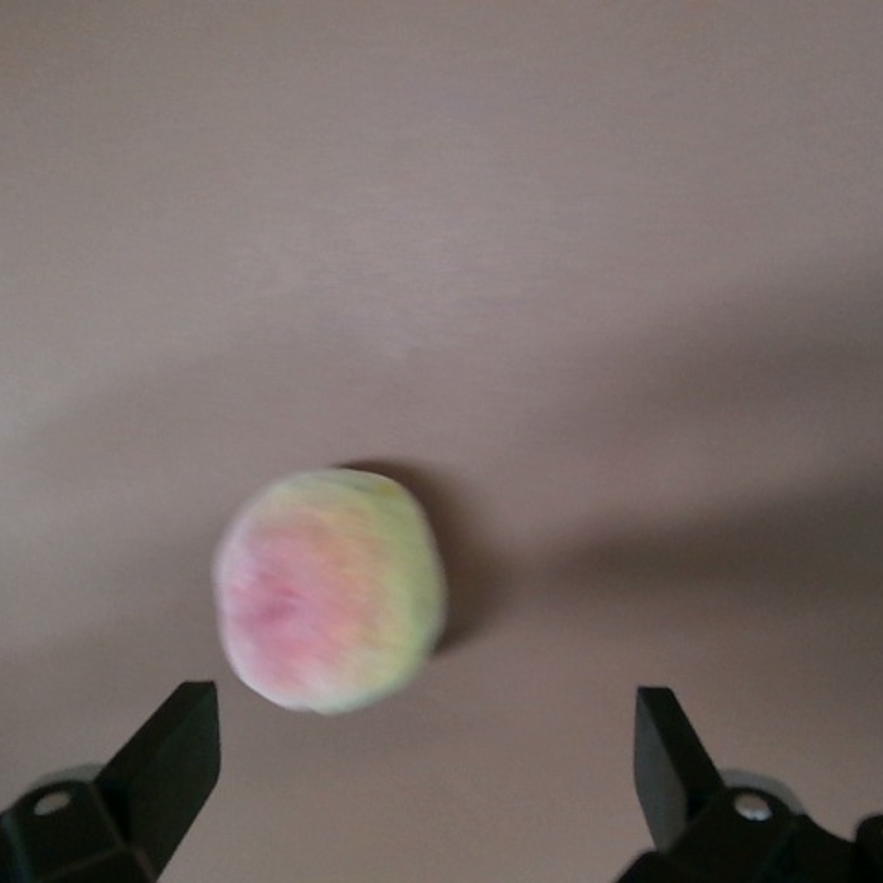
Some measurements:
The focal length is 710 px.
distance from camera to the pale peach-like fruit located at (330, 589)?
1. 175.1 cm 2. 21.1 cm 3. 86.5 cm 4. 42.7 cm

2

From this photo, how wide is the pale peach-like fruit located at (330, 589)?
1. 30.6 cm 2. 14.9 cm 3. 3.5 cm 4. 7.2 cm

4

